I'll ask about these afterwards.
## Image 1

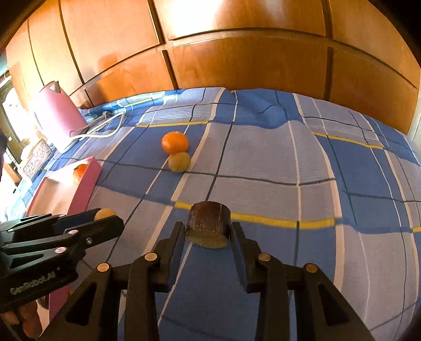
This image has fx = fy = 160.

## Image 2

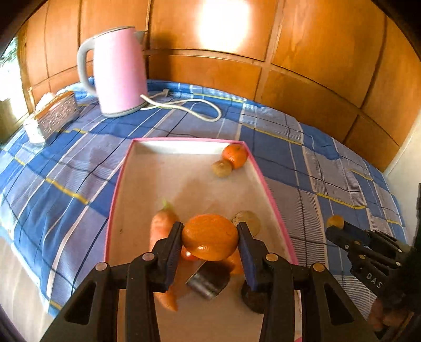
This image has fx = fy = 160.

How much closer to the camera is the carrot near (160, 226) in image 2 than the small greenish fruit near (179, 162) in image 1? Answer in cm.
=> 4.2 cm
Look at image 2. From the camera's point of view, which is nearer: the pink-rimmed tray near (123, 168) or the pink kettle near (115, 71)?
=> the pink-rimmed tray
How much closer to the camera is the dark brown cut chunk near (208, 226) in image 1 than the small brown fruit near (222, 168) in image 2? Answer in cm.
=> 11.8 cm
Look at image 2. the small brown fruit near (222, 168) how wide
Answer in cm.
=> approx. 2.8 cm
